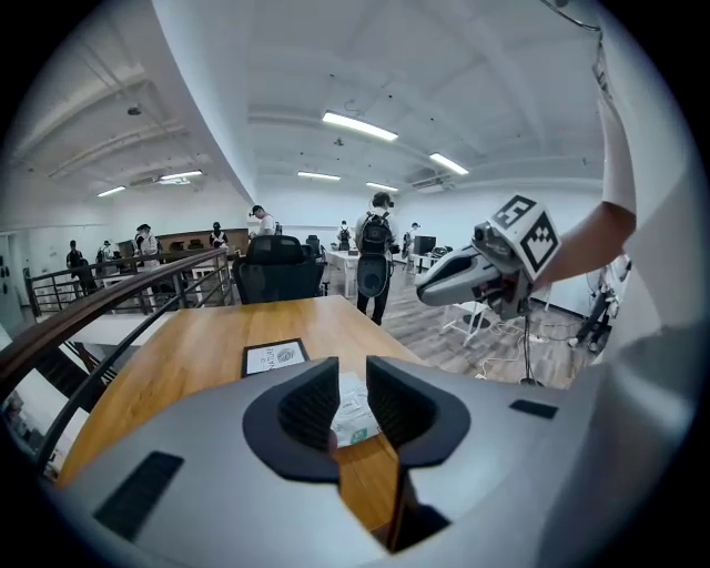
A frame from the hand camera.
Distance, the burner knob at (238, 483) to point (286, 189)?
Not in the image
